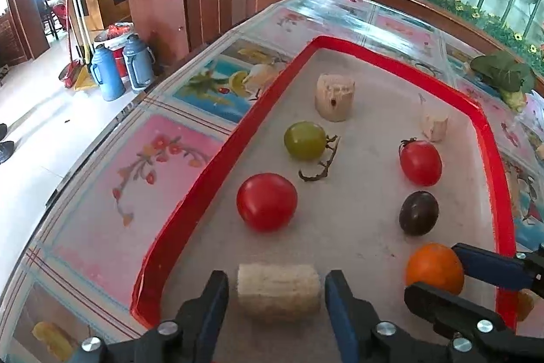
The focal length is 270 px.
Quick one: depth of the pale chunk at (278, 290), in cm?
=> 10.5 centimetres
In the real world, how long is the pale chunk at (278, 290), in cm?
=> 3.5 centimetres
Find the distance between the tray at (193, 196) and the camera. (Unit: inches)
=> 5.0 inches
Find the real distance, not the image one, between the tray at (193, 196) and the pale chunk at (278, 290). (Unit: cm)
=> 6.2 centimetres
